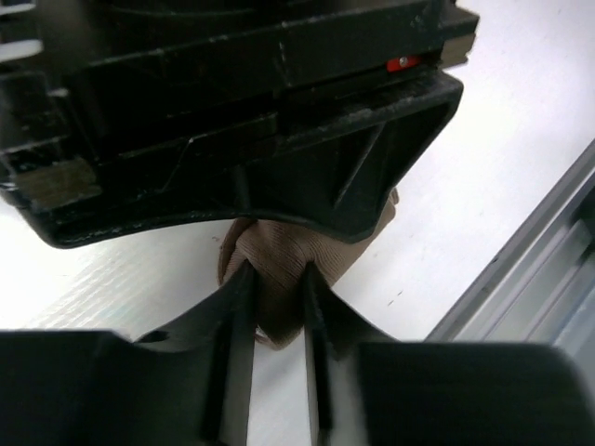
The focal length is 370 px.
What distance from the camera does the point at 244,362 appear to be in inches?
3.76

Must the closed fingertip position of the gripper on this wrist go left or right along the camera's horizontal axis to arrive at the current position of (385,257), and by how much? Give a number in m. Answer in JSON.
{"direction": "right", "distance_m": 0.055}

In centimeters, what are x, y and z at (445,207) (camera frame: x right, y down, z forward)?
(9.0, -1.1, 21.8)

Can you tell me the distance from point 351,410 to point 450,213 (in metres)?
0.20

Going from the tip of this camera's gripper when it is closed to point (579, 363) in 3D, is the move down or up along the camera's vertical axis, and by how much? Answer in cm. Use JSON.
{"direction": "down", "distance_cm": 8.2}

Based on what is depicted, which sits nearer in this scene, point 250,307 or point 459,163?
point 250,307

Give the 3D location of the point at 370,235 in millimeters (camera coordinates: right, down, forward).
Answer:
(31, 4, 150)

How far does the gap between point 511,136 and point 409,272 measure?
4.72 inches

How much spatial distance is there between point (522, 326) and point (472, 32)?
228mm

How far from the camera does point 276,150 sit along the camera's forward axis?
0.08 m

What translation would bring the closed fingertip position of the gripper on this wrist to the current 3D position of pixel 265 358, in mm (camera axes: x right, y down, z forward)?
(-9, 47, 27)

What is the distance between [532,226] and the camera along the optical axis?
24.6 cm

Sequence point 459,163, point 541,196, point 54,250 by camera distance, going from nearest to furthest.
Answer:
point 54,250, point 459,163, point 541,196

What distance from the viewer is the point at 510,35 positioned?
23.7 centimetres

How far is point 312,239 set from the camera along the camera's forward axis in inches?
5.44

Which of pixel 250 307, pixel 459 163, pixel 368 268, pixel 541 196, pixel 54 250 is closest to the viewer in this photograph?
pixel 250 307

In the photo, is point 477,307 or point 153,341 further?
point 477,307

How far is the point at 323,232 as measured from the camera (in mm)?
128

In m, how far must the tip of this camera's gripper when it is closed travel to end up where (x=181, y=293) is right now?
0.05

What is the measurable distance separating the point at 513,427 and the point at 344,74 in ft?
0.22

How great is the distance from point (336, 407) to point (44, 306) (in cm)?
14.1

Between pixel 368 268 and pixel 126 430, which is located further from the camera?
pixel 368 268

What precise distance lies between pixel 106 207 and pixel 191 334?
3.0 cm

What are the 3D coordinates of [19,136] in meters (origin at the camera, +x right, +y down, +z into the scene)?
(-0.036, -0.012, 0.047)

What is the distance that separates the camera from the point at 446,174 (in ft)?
0.71

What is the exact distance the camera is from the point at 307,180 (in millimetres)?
106

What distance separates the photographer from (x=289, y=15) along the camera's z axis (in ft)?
0.19
